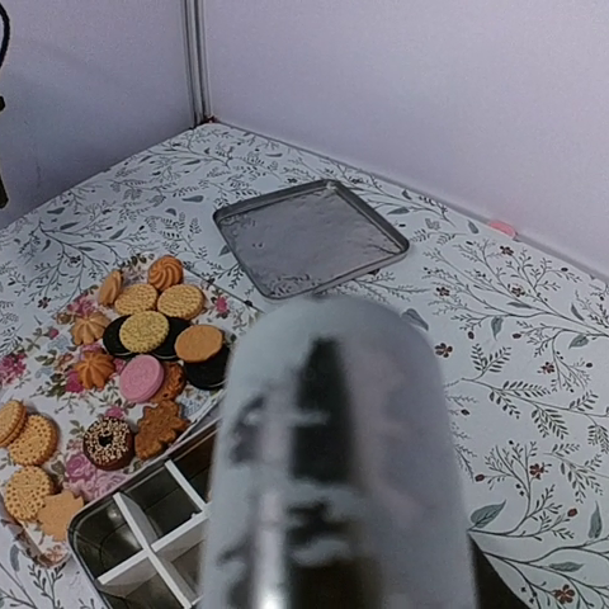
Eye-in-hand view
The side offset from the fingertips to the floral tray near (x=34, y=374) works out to 12.0in left.
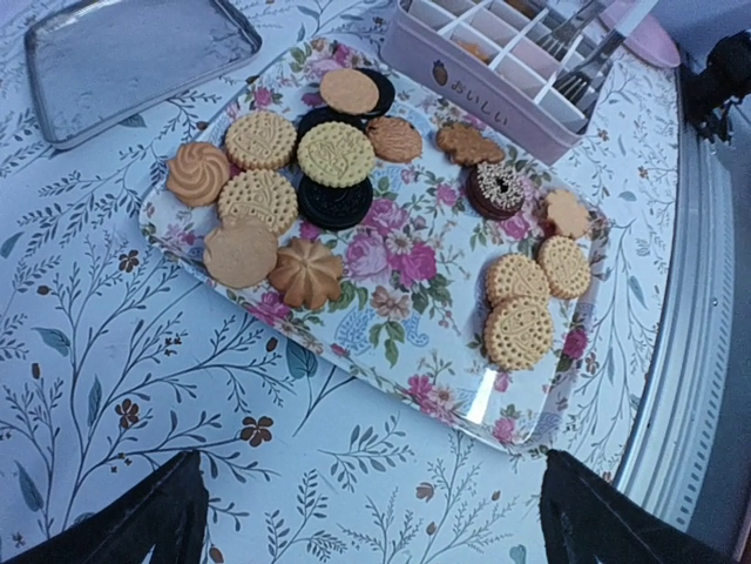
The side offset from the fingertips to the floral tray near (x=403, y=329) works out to 0.7in right.
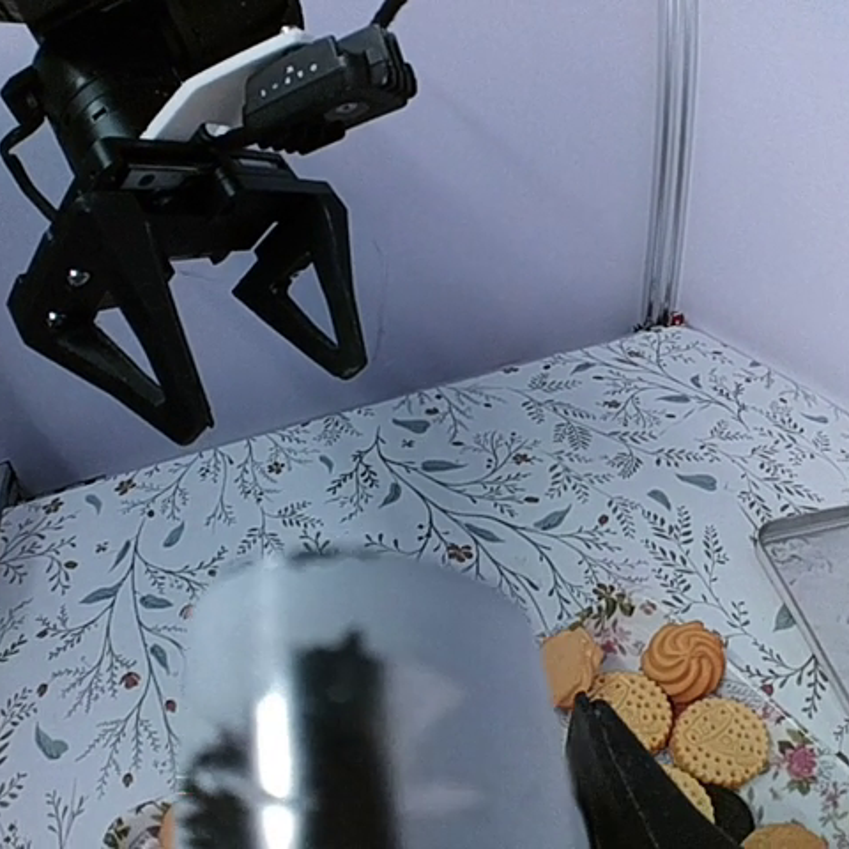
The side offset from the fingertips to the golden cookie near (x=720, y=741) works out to 4.7in right.
